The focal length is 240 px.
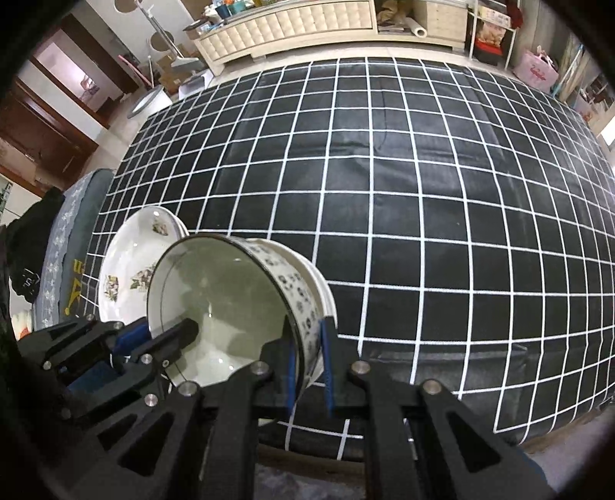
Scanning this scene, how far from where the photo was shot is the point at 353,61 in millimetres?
303

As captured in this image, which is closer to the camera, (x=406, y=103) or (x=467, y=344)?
(x=467, y=344)

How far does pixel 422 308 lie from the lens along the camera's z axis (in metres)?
0.188

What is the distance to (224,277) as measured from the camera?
0.147 meters

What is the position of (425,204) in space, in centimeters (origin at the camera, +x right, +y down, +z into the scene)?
(11.8, -5.7, 21.1)

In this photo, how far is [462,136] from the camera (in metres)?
0.220

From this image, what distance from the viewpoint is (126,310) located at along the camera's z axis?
0.244 meters

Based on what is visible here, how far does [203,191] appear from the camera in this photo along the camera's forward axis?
0.287m

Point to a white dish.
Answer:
[323, 292]

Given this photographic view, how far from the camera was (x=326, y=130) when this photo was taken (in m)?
0.266

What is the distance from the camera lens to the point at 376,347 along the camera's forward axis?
0.189m

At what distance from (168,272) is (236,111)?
1.082 ft

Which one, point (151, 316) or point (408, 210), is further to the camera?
point (408, 210)

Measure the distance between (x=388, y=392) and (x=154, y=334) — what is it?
0.135 m

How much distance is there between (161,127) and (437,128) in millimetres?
540

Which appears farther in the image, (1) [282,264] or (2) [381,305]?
(2) [381,305]

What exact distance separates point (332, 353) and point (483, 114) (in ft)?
1.234

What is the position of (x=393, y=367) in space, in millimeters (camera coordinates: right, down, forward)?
(74, 92, 180)
